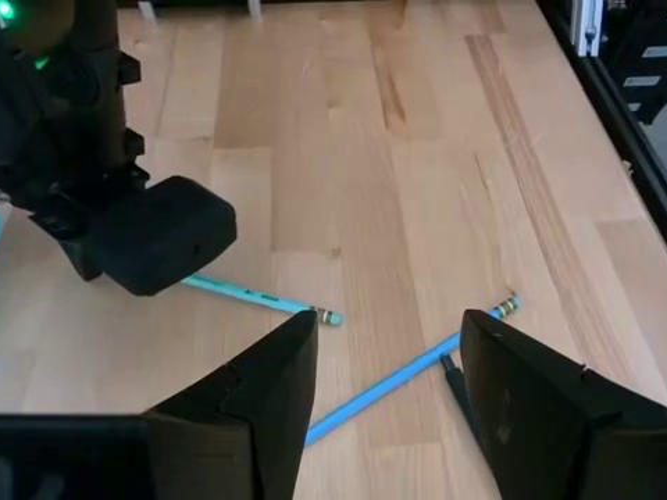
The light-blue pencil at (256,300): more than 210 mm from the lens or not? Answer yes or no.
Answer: Yes.
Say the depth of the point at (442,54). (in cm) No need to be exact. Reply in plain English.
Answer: The range from the camera to the point at (442,54) is 43 cm.
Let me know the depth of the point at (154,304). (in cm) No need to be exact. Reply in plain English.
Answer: The camera is separated from the point at (154,304) by 29 cm.
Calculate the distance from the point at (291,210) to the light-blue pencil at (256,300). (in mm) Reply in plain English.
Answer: distance from the point at (291,210) to the light-blue pencil at (256,300) is roughly 76 mm
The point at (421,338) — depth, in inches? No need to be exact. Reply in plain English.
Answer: Seen from the camera, the point at (421,338) lies at a depth of 11 in.
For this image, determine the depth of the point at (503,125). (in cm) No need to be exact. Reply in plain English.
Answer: The camera is separated from the point at (503,125) by 38 cm.
